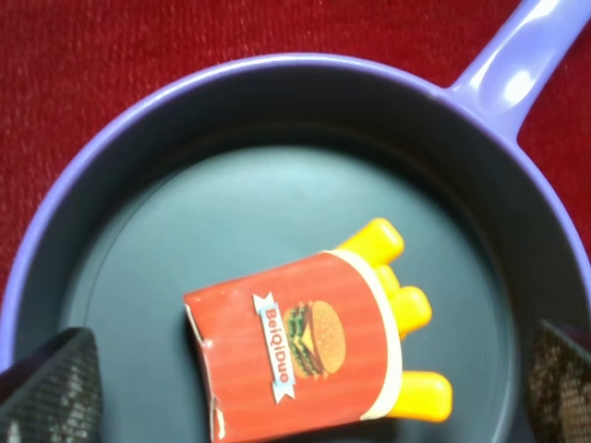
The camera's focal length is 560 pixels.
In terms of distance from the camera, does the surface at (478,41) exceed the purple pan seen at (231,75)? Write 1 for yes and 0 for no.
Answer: 1
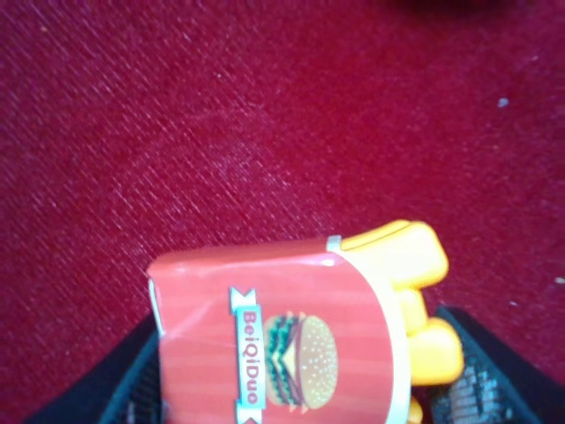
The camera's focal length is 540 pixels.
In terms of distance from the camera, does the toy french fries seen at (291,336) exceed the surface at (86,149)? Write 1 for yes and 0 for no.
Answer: 0
